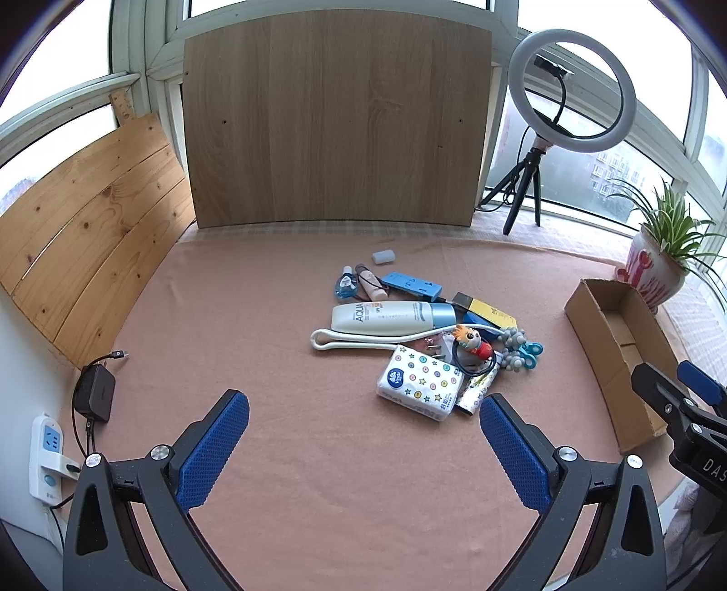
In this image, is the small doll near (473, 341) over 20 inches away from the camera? No.
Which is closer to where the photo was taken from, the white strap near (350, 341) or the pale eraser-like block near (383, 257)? white strap
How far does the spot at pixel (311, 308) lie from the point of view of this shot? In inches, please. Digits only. 13.7
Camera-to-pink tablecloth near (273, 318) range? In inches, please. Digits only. 13.1
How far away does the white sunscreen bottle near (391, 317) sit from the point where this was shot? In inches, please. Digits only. 12.2
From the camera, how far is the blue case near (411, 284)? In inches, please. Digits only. 14.3
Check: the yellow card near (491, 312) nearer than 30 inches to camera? Yes.
